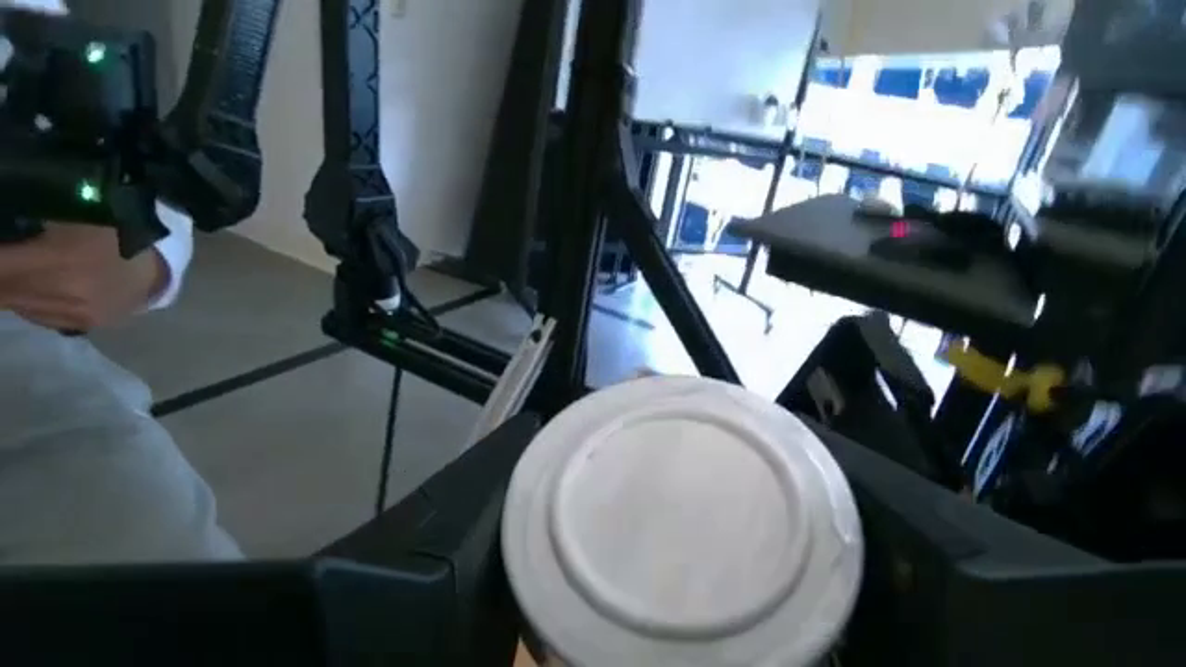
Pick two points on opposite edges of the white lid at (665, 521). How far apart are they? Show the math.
Real span ≈ 4.4 cm
Opposite edges: (503, 521), (860, 521)
Apparent span = 860 − 503 = 357 px
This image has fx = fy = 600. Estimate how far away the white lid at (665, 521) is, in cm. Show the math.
Depth = focal length × real span ÷ apparent span = 600 × 4.4 ÷ 357 = 7.4 cm
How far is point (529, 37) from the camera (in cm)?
267.6
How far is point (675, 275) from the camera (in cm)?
43.4
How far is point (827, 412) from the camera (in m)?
0.202
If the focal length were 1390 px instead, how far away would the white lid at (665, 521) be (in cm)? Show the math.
Depth = focal length × real span ÷ apparent span = 1390 × 4.4 ÷ 357 = 17.1 cm
